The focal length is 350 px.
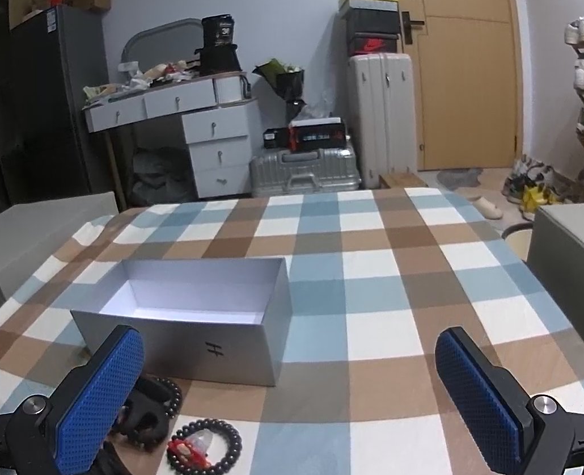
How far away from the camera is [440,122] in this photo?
6.551 feet

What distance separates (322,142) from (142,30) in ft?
4.941

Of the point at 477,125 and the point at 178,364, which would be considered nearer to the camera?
the point at 178,364

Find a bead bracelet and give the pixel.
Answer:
(204,450)

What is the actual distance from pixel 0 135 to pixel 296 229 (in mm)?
2498

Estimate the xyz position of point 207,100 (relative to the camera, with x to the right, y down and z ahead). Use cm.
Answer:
(-41.4, -66.8, 159.2)

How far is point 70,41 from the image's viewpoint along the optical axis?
1.504 metres

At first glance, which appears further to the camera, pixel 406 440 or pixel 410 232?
pixel 410 232

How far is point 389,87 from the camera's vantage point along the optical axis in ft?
4.820

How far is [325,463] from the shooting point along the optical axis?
0.188m

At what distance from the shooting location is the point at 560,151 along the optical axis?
1609mm

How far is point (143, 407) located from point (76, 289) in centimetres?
29.3

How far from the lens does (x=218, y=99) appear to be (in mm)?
1604

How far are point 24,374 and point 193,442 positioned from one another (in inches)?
8.64

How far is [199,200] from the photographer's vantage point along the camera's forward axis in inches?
75.51

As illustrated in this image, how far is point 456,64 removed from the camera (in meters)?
1.815

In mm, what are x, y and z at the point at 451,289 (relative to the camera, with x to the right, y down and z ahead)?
(166, 55, 337)

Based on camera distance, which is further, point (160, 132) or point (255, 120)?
point (160, 132)
